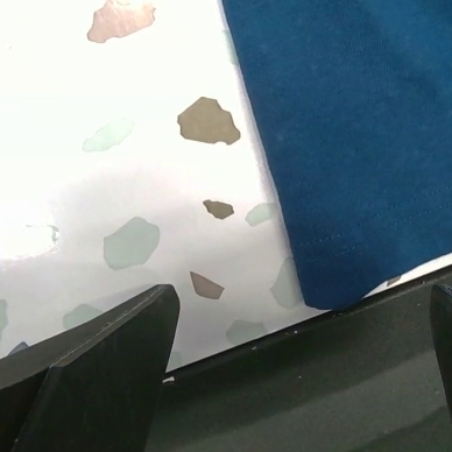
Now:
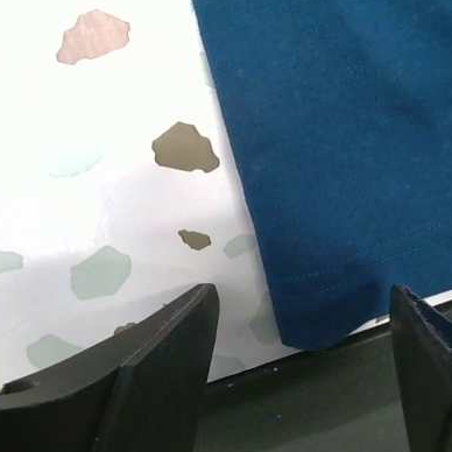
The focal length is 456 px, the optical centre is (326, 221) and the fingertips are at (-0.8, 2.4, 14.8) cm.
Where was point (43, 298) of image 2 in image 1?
[78, 269]
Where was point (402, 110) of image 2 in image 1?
[410, 81]
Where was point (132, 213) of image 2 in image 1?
[159, 185]
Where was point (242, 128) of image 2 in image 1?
[266, 100]
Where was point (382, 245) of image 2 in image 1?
[395, 208]
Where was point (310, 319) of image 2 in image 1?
[332, 280]
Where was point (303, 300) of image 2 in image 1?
[326, 262]
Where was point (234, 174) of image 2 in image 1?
[258, 144]
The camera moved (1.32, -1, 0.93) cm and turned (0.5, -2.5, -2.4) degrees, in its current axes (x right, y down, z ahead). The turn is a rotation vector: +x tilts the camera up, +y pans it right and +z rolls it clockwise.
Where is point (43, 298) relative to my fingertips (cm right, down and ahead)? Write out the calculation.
Same point in image 1: (78, 269)
Lens distortion: small
With the camera's turn undone = (78, 269) rotated by (-0.5, 2.5, 2.4) degrees = (101, 262)
Disparity in x = 101 - 43 = 58 px
Pixels from centre = 101 - 326 = -225 px
Depth = (focal length * move right - pixels from centre * move ahead) / disparity = (456 * 1.32 - (-225) * 0.93) / 58 = (601.92 - (-209.25)) / 58 = 811.17 / 58 = 14.0 cm
Right of the camera = (x - centre x) * depth / focal length = (43 - 326) * 14.0 / 456 = -8.7 cm
Down from the camera = (y - centre y) * depth / focal length = (298 - 221) * 14.0 / 456 = 2.4 cm
Offset = (right, down, depth) - fingertips = (-8.7, 2.4, 14.0) - (-0.8, 2.4, 14.8) = (-7.9, 0.0, -0.8) cm
If I closed now, would that point be between the fingertips? no
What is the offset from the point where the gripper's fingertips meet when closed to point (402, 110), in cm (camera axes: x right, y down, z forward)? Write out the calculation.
Same point in image 1: (410, 81)
Lens distortion: small
With the camera's turn undone = (410, 81) rotated by (-0.5, 2.5, 2.4) degrees = (436, 88)
Disparity in x = 436 - 402 = 34 px
Pixels from centre = 436 - 326 = 110 px
Depth = (focal length * move right - pixels from centre * move ahead) / disparity = (456 * 1.32 - 110 * 0.93) / 34 = (601.92 - 102.3) / 34 = 499.62 / 34 = 14.7 cm
Right of the camera = (x - centre x) * depth / focal length = (402 - 326) * 14.7 / 456 = 2.5 cm
Down from the camera = (y - centre y) * depth / focal length = (110 - 221) * 14.7 / 456 = -3.6 cm
Offset = (right, down, depth) - fingertips = (2.5, -3.6, 14.7) - (-0.8, 2.4, 14.8) = (3.3, -6.0, -0.1) cm
If I closed now, would that point be between the fingertips? no
